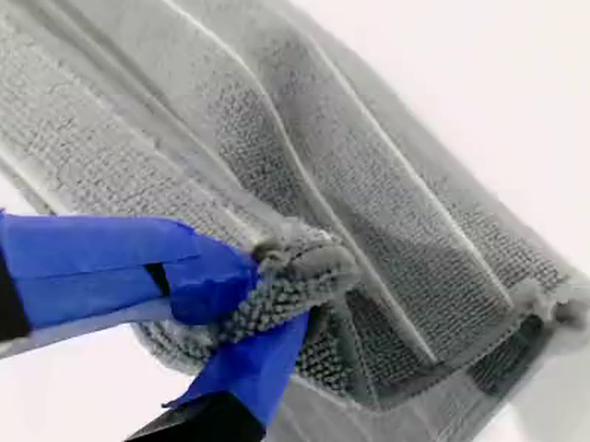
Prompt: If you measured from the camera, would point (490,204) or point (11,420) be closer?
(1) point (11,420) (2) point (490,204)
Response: (2) point (490,204)

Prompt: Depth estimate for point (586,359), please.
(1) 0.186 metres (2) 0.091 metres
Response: (1) 0.186 metres

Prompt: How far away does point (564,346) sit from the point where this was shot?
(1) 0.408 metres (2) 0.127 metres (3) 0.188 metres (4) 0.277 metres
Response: (3) 0.188 metres

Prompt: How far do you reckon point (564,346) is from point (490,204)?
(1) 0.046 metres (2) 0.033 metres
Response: (1) 0.046 metres

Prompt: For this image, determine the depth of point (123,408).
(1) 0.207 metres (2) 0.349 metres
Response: (2) 0.349 metres

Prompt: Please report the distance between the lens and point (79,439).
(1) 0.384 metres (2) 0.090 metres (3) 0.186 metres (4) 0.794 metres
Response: (1) 0.384 metres

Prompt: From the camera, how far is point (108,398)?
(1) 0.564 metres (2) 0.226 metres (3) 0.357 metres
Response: (3) 0.357 metres

